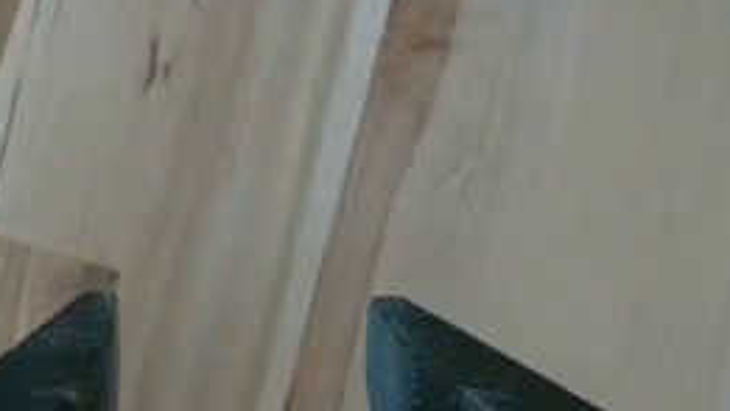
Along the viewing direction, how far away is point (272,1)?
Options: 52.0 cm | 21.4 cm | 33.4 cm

21.4 cm

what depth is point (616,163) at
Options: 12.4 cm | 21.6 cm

21.6 cm

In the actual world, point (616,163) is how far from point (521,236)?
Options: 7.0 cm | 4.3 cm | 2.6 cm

2.6 cm

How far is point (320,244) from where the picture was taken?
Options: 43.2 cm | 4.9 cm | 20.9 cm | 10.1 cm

20.9 cm

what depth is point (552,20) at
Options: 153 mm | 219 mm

219 mm

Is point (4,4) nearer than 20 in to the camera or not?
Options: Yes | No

Yes

